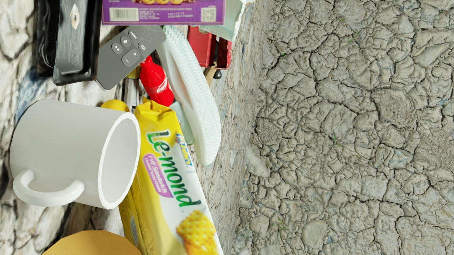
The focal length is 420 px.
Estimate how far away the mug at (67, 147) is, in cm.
39.1
